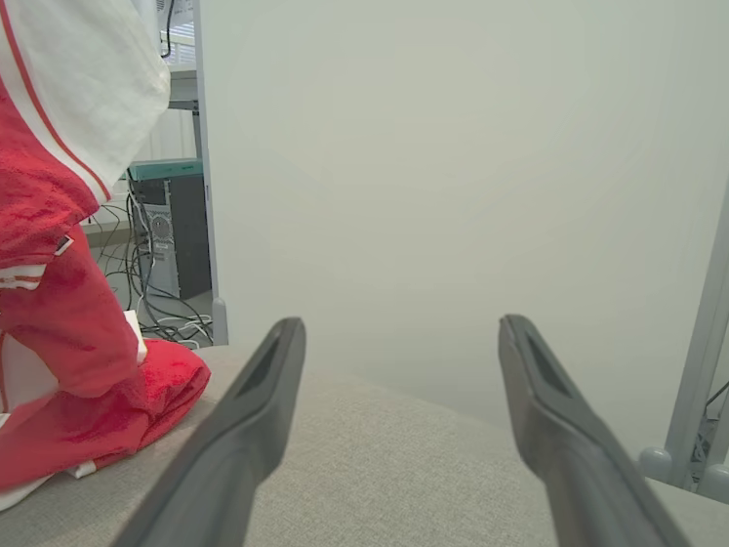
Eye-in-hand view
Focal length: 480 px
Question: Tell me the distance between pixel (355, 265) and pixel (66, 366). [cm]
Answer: 54.9

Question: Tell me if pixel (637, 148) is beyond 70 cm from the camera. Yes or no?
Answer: no

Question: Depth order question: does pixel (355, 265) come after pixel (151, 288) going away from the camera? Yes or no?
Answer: no

